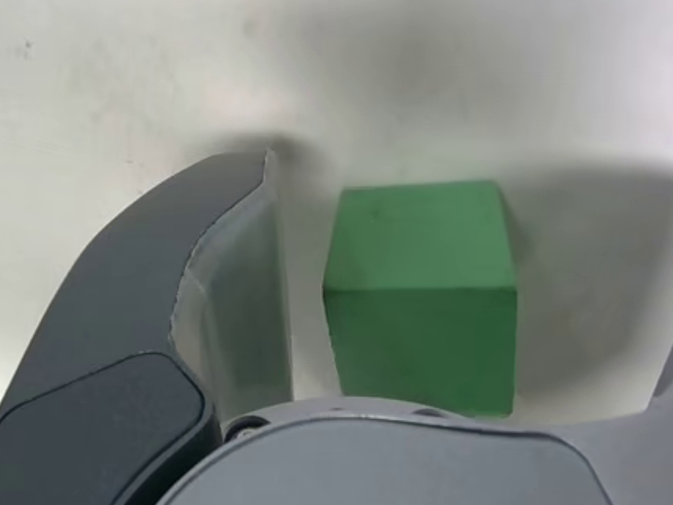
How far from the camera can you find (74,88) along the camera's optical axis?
6.00 inches

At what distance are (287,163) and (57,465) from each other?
0.108 metres

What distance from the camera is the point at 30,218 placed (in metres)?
0.182

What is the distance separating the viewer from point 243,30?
0.455 ft

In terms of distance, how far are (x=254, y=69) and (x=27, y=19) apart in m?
0.059

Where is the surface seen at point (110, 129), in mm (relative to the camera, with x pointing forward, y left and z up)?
(159, 61, 33)

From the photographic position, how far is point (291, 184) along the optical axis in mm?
163

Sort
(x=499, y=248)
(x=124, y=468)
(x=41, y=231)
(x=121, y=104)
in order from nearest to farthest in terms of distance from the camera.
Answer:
(x=124, y=468)
(x=499, y=248)
(x=121, y=104)
(x=41, y=231)

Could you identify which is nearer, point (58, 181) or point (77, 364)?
point (77, 364)

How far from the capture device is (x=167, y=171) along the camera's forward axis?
0.165 meters

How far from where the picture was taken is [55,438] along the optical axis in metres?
0.066

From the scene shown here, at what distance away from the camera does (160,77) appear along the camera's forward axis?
5.82 inches

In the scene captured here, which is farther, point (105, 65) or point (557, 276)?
point (557, 276)

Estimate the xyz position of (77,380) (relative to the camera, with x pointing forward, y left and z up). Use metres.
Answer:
(0.072, 0.031, -0.015)

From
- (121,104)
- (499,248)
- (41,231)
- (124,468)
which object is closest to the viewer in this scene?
(124,468)

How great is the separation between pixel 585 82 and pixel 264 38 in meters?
0.073

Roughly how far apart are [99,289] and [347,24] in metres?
0.084

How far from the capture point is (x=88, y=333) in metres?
0.078

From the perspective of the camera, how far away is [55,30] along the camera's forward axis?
5.61 inches

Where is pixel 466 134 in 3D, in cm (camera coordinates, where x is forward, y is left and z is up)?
(14.9, -3.1, 2.9)

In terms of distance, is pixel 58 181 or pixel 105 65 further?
pixel 58 181

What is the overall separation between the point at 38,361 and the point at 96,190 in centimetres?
10.8

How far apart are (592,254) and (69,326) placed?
134mm
